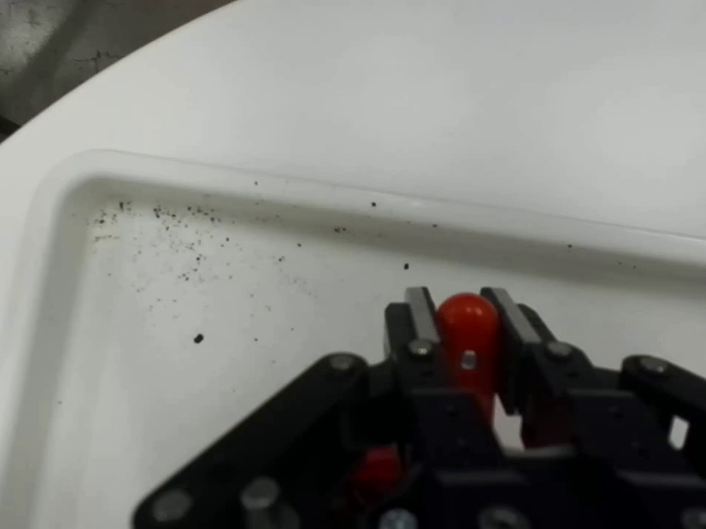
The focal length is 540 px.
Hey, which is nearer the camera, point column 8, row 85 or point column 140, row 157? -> point column 140, row 157
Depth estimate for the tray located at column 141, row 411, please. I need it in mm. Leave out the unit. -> 244
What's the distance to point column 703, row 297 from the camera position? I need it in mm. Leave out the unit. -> 235
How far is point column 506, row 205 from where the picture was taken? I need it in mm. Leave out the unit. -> 251
